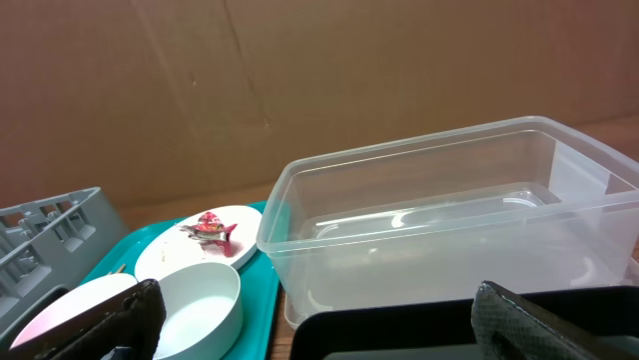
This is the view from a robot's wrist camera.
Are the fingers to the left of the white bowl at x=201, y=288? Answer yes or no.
No
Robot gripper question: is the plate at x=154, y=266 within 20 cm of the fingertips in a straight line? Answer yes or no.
No
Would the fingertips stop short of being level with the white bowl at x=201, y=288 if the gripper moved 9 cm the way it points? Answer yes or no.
Yes
